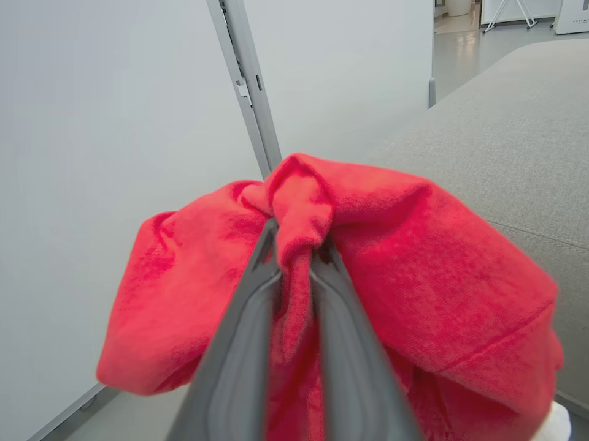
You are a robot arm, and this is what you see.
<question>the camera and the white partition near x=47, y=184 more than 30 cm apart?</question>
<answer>yes</answer>
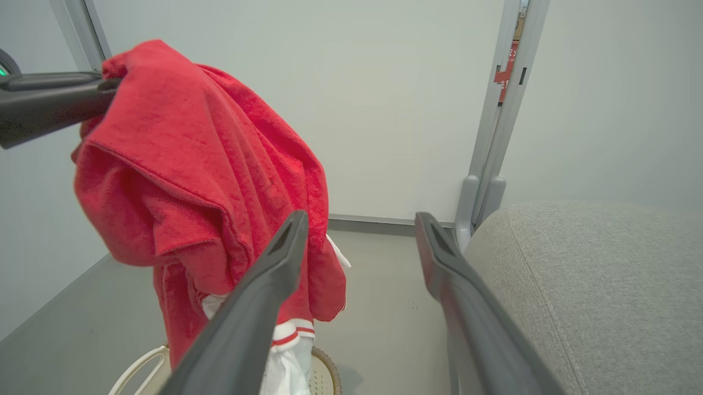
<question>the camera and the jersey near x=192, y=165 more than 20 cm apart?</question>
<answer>no</answer>
